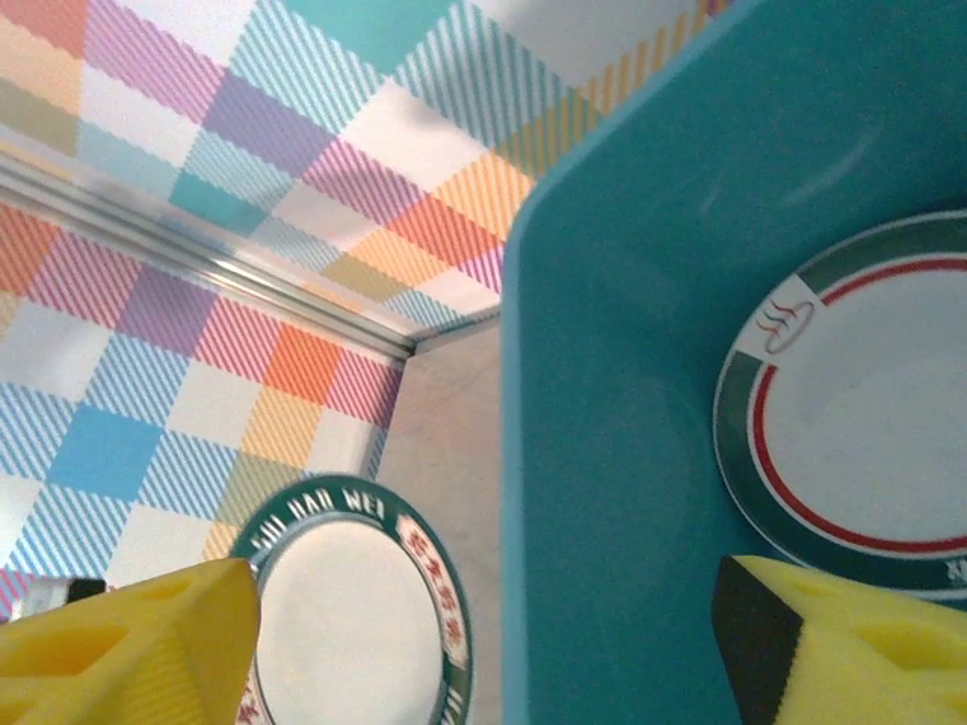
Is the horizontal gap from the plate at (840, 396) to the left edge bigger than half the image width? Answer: yes
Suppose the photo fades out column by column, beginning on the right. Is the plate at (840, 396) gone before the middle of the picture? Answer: yes
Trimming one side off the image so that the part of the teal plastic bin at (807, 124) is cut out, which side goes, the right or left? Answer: right
